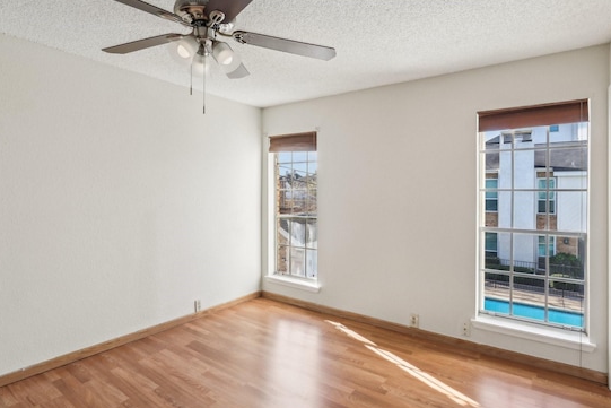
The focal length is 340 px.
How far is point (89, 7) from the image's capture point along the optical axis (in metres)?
2.11

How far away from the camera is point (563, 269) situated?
2.73 meters

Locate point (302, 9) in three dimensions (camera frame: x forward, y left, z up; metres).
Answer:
(2.06, 0.02, 1.20)

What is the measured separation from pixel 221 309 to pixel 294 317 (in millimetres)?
897

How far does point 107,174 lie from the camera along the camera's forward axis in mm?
3129

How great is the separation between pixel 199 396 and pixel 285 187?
9.03ft

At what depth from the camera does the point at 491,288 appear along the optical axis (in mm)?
3094

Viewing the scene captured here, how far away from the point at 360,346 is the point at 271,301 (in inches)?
64.8

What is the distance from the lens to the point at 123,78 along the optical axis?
3.19m

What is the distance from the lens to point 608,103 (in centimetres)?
237

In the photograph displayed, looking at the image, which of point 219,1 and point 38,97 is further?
point 38,97

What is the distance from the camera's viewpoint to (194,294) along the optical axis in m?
3.87

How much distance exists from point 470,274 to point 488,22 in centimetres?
207

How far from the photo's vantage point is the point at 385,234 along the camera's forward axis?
3.55 m

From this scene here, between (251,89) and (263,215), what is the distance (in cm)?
170

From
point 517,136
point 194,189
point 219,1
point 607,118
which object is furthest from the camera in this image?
point 194,189

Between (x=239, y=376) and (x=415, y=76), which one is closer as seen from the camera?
(x=239, y=376)

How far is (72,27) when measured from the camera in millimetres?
2389

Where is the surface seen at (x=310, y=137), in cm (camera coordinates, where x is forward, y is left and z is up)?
(416, -6, 83)

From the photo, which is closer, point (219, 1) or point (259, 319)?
point (219, 1)

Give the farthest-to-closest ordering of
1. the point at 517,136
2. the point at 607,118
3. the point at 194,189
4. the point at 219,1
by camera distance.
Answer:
the point at 194,189 > the point at 517,136 > the point at 607,118 > the point at 219,1

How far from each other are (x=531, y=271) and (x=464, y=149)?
1.20 metres

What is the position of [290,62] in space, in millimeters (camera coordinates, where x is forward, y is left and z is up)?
(2918, 125, 1235)
